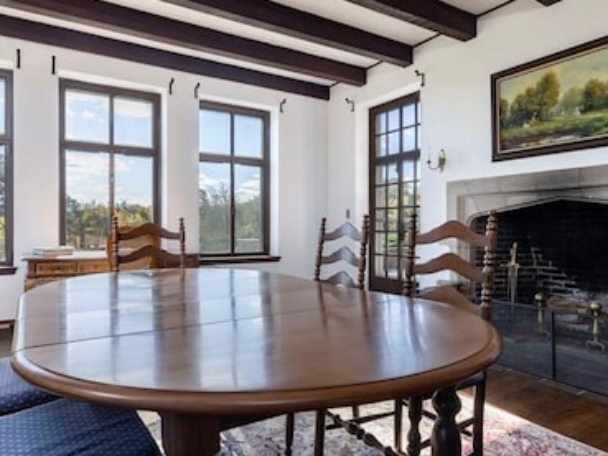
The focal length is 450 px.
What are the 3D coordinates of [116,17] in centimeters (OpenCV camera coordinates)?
(-149, -167, 358)

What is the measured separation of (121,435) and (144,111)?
425 centimetres

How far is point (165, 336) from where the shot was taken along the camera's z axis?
1.02 meters

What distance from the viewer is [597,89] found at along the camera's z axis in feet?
10.1

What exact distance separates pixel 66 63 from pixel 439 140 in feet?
11.7

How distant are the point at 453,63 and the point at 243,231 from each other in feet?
9.43

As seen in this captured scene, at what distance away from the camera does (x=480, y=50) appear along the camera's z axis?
387 cm

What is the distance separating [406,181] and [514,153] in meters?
1.42

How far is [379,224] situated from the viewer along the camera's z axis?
528cm

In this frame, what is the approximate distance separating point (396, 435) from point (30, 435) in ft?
4.32

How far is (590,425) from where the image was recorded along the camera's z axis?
2.19 metres

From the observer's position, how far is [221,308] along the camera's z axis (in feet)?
4.54

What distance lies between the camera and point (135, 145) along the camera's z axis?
4.70 meters

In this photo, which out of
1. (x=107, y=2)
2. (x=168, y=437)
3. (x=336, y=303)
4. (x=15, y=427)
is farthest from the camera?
(x=107, y=2)

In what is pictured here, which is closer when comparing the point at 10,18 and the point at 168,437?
the point at 168,437

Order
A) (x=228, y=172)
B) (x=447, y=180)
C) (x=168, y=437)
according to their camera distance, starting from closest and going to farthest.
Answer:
(x=168, y=437) < (x=447, y=180) < (x=228, y=172)

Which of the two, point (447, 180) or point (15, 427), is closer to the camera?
point (15, 427)

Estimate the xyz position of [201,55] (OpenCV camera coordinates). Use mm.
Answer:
(-1073, -1810, 4739)

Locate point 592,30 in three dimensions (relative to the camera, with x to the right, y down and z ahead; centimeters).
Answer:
(197, -135, 311)

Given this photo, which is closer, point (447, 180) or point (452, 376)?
point (452, 376)

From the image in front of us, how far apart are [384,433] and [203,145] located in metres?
3.84

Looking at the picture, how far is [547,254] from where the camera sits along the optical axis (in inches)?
146

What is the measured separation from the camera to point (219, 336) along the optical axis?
1028mm
